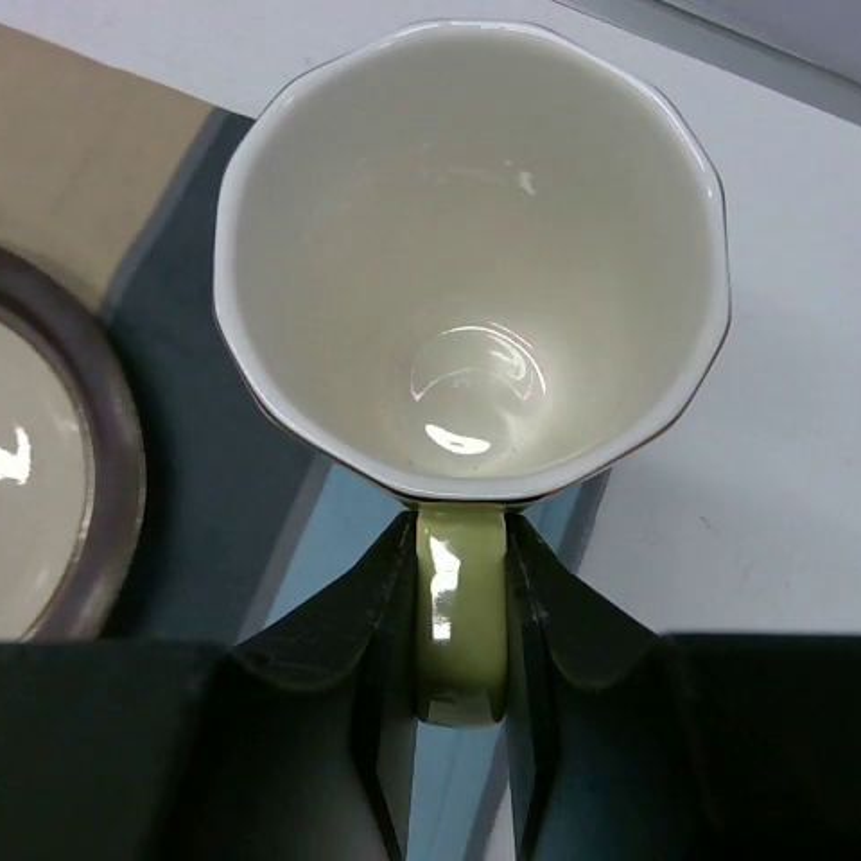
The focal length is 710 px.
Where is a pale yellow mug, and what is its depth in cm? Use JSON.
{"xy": [467, 269], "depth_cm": 15.1}
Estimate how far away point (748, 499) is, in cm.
32.7
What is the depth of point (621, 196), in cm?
12.7
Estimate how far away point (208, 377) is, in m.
0.30
